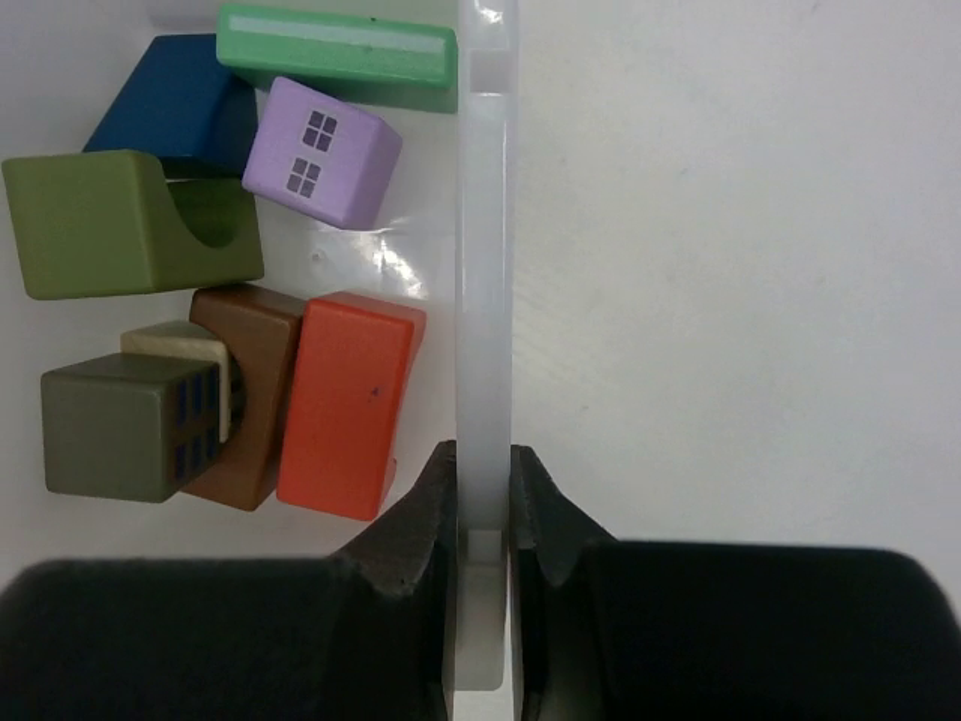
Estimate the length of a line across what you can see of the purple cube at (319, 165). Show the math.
Physical size ≈ 3.3 cm
Endpoints: (301, 211), (344, 103)
Size in the image = √((344 - 301)² + (211 - 103)²) = 116 px
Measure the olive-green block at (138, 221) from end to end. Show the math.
Physical size ≈ 6.6 cm
Endpoints: (14, 231), (255, 212)
Size in the image = √((255 - 14)² + (231 - 212)²) = 242 px
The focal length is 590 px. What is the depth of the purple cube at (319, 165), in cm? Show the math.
Depth = focal length · physical size / size in the image = 590 · 3.3 / 116 = 16.8 cm
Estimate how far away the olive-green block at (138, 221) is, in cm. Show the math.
Depth = focal length · physical size / size in the image = 590 · 6.6 / 242 = 16.1 cm
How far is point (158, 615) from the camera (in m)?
0.032
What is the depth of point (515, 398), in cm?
24.6
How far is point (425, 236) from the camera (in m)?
0.208
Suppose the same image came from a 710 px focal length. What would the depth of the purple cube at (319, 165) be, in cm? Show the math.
Depth = focal length · physical size / size in the image = 710 · 3.3 / 116 = 20.2 cm
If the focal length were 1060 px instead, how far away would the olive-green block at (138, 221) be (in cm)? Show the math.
Depth = focal length · physical size / size in the image = 1060 · 6.6 / 242 = 28.9 cm
